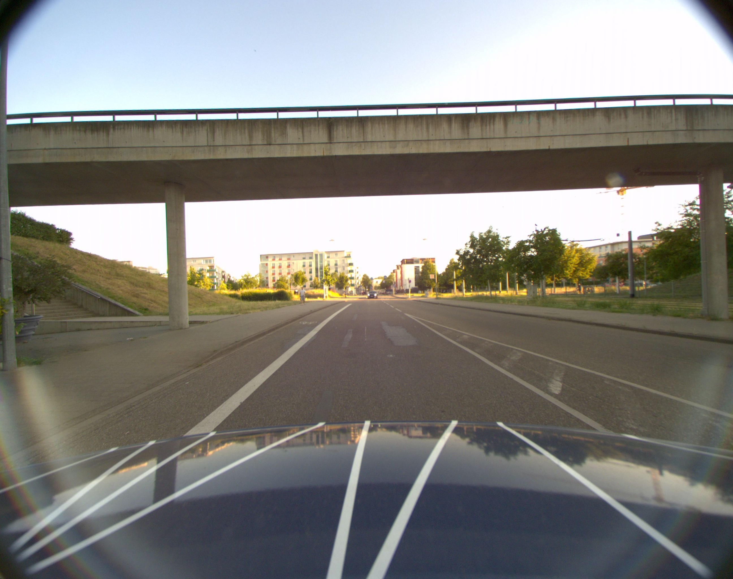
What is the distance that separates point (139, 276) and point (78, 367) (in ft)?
71.0

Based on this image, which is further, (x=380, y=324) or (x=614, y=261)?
(x=614, y=261)

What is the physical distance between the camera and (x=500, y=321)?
1221 centimetres

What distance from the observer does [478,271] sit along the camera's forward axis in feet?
89.4

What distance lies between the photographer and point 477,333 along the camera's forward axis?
9.20 metres

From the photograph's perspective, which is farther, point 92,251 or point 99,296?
point 92,251

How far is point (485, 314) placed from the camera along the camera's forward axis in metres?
15.8

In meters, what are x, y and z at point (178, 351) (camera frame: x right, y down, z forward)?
(-4.99, 1.54, 6.75)

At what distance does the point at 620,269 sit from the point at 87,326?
43651 millimetres

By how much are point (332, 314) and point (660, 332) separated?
14.3 m

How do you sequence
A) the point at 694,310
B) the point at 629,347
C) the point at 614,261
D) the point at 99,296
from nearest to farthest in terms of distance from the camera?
1. the point at 629,347
2. the point at 694,310
3. the point at 99,296
4. the point at 614,261

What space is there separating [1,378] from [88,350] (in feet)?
8.51

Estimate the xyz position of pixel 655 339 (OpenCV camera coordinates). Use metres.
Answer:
(8.88, 1.45, 7.95)

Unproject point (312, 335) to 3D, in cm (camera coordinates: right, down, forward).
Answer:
(-199, 156, 932)

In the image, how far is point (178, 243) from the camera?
9665mm

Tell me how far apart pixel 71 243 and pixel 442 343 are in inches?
1168

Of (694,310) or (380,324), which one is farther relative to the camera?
(694,310)

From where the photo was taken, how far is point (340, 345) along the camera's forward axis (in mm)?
7665

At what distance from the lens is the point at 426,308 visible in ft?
70.3

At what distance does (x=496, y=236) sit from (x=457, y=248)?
3.89 meters

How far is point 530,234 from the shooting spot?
789 inches

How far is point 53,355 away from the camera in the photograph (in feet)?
22.1

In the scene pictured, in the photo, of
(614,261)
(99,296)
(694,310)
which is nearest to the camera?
(694,310)
